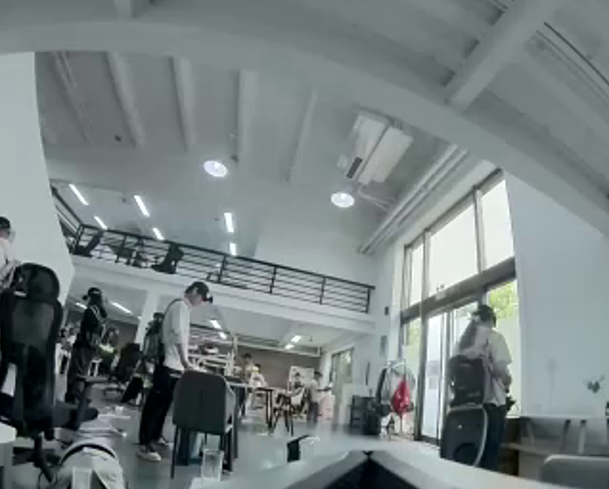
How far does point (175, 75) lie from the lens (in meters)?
5.723

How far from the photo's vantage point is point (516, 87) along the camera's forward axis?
1393 mm

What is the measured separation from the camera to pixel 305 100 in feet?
18.761

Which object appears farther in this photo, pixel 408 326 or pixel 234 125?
pixel 234 125

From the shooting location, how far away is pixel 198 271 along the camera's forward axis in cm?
691.6

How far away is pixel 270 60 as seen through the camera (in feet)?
4.839

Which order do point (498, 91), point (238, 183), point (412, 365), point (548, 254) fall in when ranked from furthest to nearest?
point (238, 183) → point (412, 365) → point (548, 254) → point (498, 91)

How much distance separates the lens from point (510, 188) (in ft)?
10.600

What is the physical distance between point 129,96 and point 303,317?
21.046 feet

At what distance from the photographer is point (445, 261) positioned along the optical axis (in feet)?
16.076

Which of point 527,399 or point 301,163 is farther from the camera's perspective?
point 301,163

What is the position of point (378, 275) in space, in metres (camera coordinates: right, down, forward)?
(1.879, 0.761, 7.219)

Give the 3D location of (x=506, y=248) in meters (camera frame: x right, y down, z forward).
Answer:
(2.775, -0.053, 3.436)

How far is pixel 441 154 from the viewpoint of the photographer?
461.2cm

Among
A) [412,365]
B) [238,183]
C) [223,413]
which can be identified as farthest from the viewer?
[238,183]

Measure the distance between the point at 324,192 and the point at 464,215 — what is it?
383.1 cm

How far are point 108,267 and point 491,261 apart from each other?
7.698 meters

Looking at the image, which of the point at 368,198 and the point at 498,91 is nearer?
the point at 498,91

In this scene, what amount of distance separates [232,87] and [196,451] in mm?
6271

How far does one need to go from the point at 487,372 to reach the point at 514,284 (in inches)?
82.59

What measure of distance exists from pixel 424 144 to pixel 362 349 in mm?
4759

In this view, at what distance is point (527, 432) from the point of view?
1.767m

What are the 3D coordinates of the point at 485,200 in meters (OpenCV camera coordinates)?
(2.901, -0.838, 4.210)
